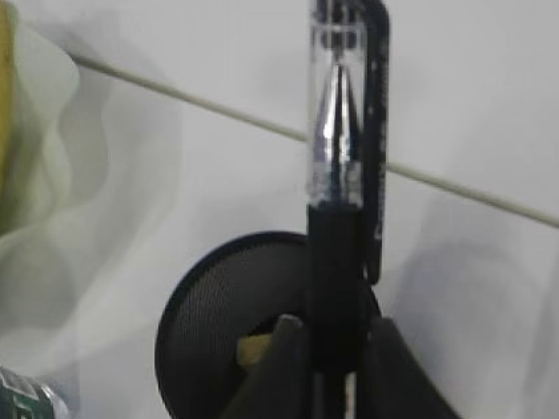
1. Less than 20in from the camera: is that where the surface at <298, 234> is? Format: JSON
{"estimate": true}
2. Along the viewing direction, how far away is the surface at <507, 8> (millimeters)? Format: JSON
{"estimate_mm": 407}
